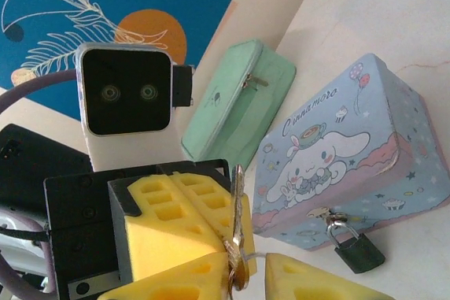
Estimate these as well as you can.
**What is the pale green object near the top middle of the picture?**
A zippered case

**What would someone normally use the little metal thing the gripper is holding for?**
Opening a lock

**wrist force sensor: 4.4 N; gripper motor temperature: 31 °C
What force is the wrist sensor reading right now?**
The wrist force sensor reads 4.4 N.

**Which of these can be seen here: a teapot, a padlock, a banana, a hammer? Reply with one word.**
Padlock

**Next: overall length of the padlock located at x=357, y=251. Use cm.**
~4.9 cm.

